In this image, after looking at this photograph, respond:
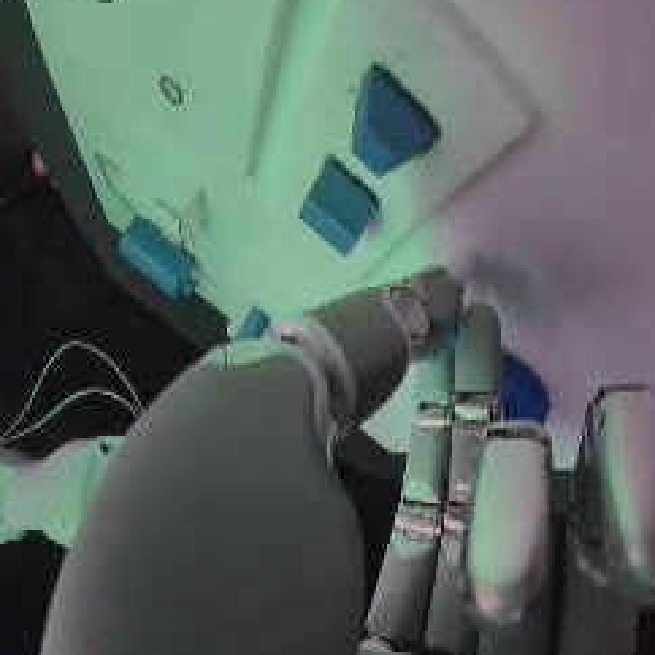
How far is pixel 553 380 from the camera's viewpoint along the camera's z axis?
141 millimetres

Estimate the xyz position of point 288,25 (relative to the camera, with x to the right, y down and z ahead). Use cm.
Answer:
(-1.2, -7.1, 9.7)

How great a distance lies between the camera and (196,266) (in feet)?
0.985

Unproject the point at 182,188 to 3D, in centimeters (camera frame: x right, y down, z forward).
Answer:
(-7.9, -6.4, 19.5)

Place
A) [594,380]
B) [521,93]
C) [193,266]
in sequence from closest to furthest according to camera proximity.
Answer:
[521,93] < [594,380] < [193,266]

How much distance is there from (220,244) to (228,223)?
0.032 metres

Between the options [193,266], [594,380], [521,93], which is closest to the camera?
[521,93]

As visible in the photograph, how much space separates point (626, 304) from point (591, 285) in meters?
0.013

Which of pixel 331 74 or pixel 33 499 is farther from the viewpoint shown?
pixel 33 499

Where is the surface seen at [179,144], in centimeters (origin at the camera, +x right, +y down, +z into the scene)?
(-7.0, -7.3, 16.7)

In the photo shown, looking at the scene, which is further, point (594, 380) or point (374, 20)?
point (594, 380)

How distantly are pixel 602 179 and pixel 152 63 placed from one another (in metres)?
0.157

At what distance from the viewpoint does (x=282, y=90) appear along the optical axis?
118 millimetres

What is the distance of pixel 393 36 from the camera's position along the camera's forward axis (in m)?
0.082

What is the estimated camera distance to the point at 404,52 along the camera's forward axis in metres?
0.083

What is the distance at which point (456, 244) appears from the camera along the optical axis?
127 mm

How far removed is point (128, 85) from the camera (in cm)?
14.9

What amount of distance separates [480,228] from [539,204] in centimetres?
2.3

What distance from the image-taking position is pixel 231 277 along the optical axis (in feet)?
0.883

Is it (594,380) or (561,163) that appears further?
(594,380)

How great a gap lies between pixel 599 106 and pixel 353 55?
0.201 feet

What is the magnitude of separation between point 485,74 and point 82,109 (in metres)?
0.223

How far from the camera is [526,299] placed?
0.122m
